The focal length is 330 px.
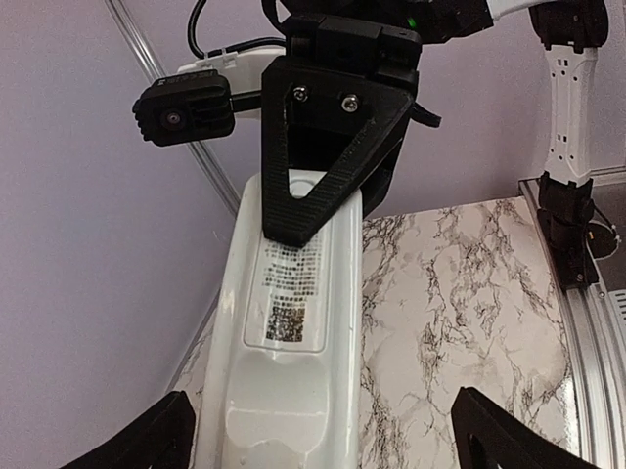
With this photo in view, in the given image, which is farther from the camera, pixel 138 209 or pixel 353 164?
pixel 138 209

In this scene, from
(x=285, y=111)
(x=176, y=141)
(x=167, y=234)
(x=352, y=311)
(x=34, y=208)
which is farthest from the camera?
(x=167, y=234)

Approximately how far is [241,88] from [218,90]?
20 mm

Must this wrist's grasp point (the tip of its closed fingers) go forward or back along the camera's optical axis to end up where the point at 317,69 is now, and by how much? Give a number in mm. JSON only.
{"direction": "forward", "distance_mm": 37}

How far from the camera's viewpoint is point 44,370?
1.301 ft

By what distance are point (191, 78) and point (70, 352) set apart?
55.6 centimetres

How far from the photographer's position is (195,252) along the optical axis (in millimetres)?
766

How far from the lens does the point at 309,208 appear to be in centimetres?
11.2

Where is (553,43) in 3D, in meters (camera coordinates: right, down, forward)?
(0.297, -0.251, 0.294)

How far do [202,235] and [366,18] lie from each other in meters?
0.70

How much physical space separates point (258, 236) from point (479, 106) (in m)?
0.64

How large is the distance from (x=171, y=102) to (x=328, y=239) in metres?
0.11

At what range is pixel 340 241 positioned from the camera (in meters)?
0.11

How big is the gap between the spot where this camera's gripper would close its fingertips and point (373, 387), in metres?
0.40

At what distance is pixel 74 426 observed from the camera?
0.42 m

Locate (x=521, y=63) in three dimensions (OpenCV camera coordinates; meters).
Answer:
(0.389, -0.341, 0.489)

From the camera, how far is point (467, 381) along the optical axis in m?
0.39

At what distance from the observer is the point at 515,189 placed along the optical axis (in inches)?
26.16

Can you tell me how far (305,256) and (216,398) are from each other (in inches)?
2.09

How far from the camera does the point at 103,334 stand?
0.52 metres

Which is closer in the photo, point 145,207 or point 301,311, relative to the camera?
point 301,311

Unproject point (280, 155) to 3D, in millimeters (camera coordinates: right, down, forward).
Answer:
(-14, -32, 119)

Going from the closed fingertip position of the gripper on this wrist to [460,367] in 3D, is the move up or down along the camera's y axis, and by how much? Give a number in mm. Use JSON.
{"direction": "down", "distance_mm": 125}

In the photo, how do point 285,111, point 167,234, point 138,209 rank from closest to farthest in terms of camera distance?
point 285,111
point 138,209
point 167,234

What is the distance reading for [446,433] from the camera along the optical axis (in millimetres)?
352

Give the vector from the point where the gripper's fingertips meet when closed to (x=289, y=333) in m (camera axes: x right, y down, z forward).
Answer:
(-0.010, -0.026, 0.001)

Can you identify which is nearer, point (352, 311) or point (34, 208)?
point (352, 311)
